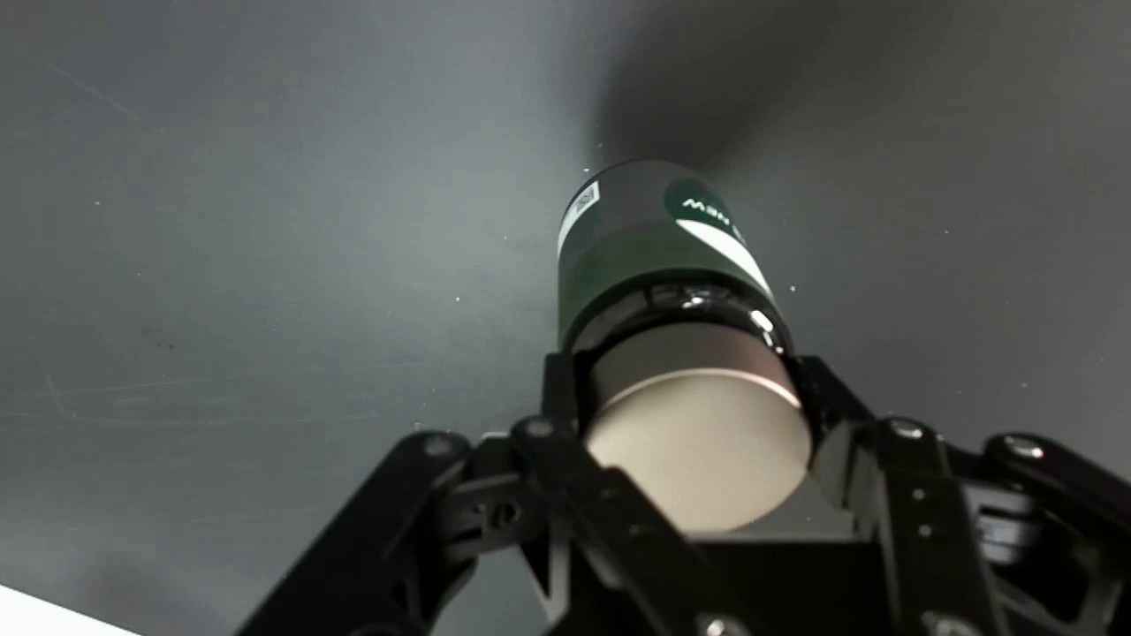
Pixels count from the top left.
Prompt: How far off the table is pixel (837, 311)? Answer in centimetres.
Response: It's 0.0 cm up.

